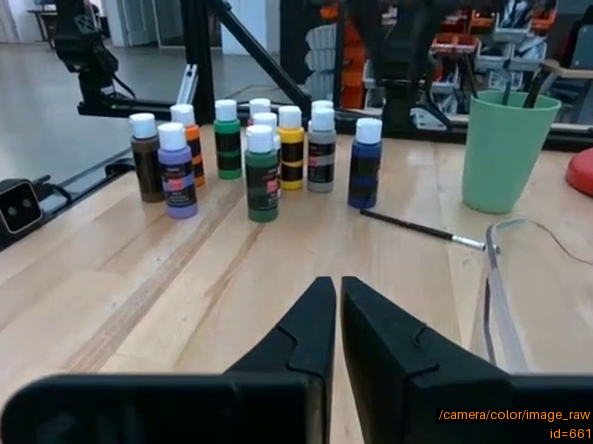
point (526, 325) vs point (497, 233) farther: Point (497, 233).
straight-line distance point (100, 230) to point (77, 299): 11.5 cm.
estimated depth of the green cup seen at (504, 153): 42.4 cm.
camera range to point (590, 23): 173.4 cm.
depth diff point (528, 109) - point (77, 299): 6.6 cm.
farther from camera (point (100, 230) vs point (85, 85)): Point (85, 85).
